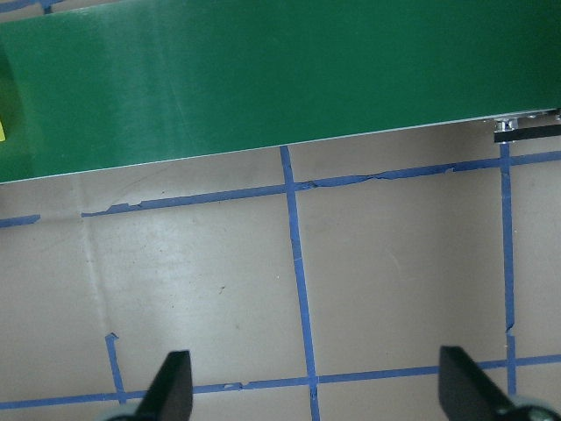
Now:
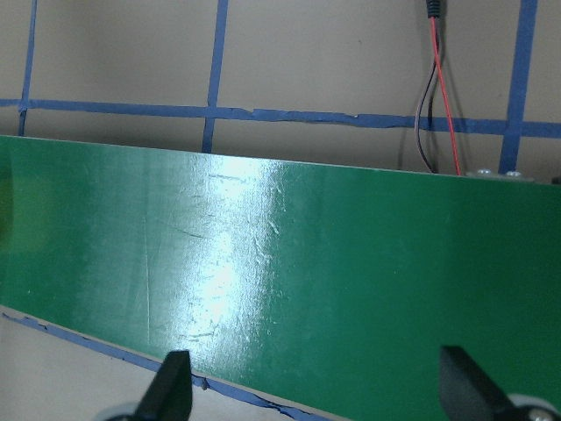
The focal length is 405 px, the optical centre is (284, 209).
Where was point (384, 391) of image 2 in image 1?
[473, 96]
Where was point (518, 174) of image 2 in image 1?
out of view
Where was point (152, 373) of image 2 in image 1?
[262, 198]
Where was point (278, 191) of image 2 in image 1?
out of view
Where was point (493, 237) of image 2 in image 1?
out of view
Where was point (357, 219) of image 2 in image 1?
out of view
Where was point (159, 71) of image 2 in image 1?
out of view
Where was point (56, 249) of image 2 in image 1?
[180, 95]
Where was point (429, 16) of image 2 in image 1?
out of view
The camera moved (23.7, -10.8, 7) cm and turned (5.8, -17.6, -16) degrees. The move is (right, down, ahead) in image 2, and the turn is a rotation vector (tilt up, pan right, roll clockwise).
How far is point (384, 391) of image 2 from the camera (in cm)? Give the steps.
Match in image 1: (473, 96)
Lens distortion: small
Corrected for the turn = (473, 96) rotated by (-5.8, 17.6, 16) degrees = (675, 205)
Shift in x = 675 - 384 = 291 px
Pixels from centre = 675 - 284 = 391 px
Depth = (focal length × move right - pixels from centre × move ahead) / shift = (405 × 23.7 - 391 × 7) / 291 = (9598.5 - 2737) / 291 = 6861.5 / 291 = 23.6 cm
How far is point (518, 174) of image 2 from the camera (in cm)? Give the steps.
Match in image 1: out of view, so can't triangulate
Depth by eye ≈ 27.1 cm
